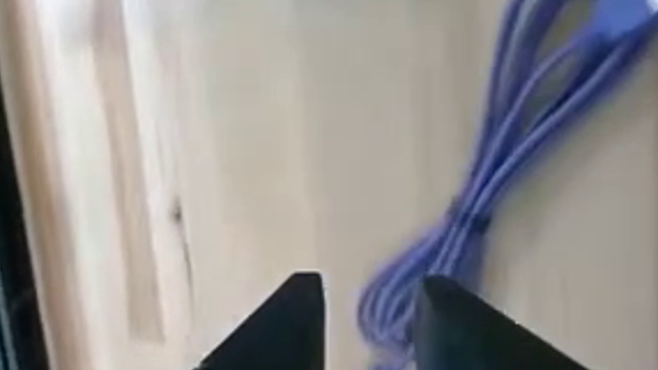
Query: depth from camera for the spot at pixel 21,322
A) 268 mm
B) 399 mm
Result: B) 399 mm
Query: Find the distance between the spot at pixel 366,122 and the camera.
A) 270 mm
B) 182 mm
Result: A) 270 mm
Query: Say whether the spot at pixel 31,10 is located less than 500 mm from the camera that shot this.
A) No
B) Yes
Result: B) Yes
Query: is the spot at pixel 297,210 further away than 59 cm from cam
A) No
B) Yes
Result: A) No
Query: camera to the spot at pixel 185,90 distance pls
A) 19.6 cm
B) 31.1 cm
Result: B) 31.1 cm
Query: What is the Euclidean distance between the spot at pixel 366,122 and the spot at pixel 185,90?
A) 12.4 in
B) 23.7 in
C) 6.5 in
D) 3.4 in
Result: D) 3.4 in
